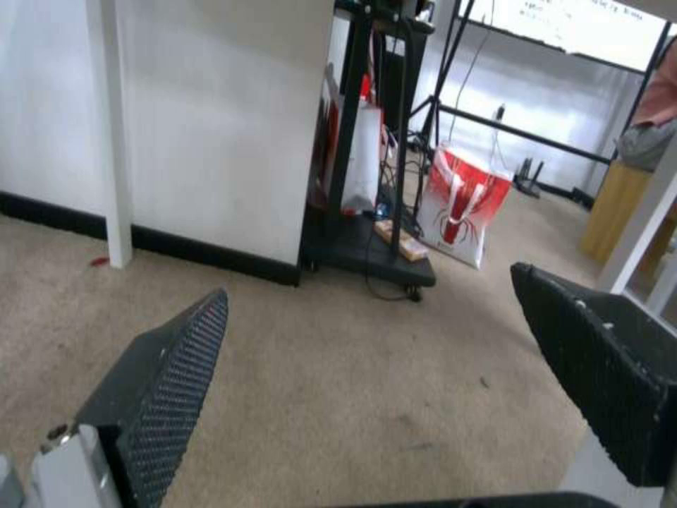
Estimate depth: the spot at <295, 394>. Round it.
approx. 66cm
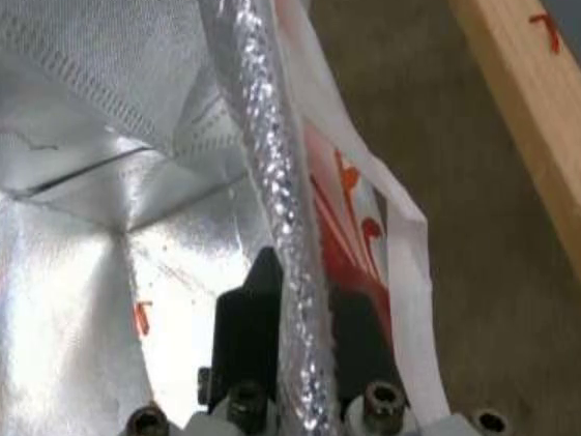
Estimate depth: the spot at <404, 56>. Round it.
approx. 133cm
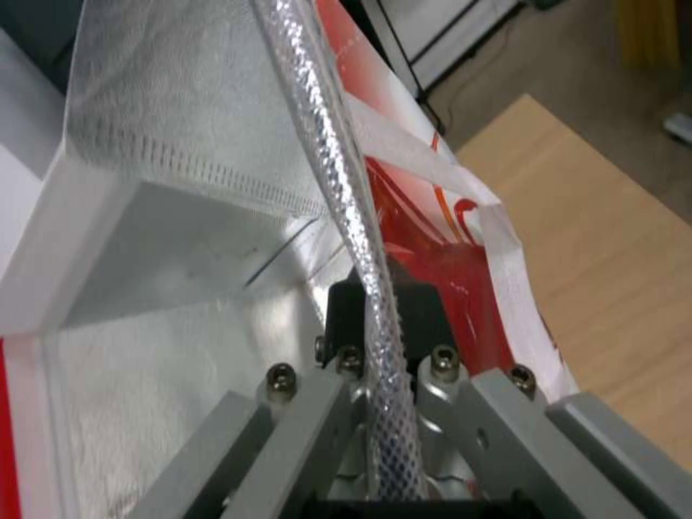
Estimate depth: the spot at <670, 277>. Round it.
approx. 36cm
